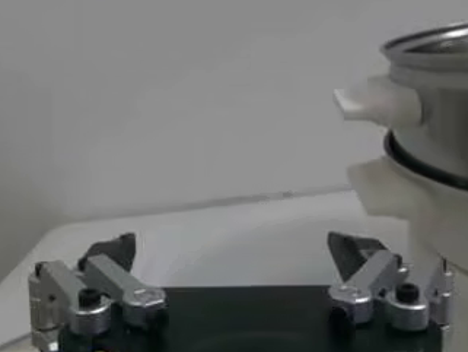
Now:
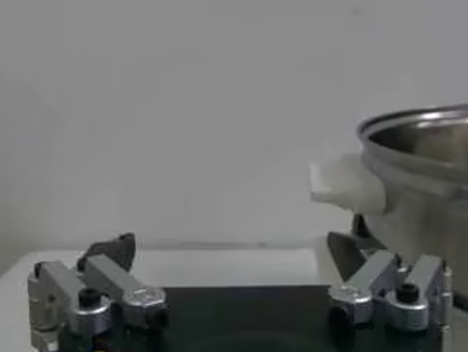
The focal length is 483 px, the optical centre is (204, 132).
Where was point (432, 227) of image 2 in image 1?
out of view
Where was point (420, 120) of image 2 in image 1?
[444, 39]
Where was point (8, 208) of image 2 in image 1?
[30, 183]
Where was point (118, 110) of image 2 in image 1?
[129, 74]
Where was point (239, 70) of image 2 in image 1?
[248, 21]
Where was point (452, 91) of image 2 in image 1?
[467, 20]
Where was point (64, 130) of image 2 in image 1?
[78, 100]
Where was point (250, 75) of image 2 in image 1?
[258, 24]
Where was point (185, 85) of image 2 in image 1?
[194, 42]
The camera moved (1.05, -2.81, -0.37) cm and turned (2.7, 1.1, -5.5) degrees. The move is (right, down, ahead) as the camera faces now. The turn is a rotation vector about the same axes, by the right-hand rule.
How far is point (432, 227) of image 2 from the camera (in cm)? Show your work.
In image 1: out of view, so can't triangulate
Depth by eye ~ 24.1 cm
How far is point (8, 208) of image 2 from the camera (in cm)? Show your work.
In image 1: (30, 183)
Lens distortion: small
Corrected for the turn = (30, 183) rotated by (-2.7, -1.1, 5.5) degrees = (13, 189)
Shift in y = 189 - 208 = -19 px
Pixels from centre = 189 - 132 = 57 px
Depth = (focal length * move down - pixels from centre * move ahead) / shift = (483 * (-2.81) - 57 * (-0.37)) / (-19) = (-1357.23 - (-21.09)) / (-19) = -1336.14 / (-19) = 70.3 cm
